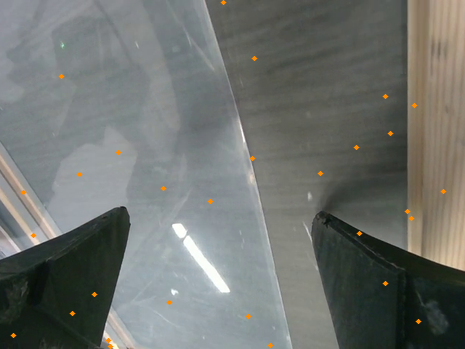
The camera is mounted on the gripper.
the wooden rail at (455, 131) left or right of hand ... right
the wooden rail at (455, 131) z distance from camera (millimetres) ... 104
